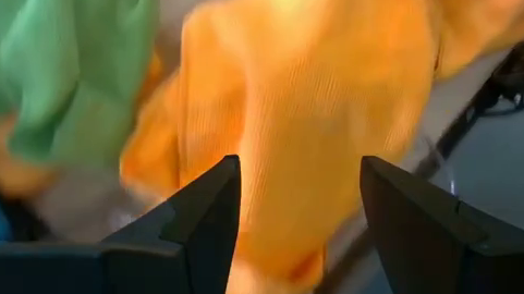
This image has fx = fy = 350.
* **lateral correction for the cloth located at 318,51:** Right.
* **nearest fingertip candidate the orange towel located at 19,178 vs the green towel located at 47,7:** The green towel.
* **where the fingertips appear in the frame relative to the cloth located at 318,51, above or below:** Below.
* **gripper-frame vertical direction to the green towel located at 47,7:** Up.
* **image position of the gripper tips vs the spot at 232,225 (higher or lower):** Higher.
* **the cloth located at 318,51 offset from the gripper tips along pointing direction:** 4.4 inches.
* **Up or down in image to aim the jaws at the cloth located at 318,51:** Up.
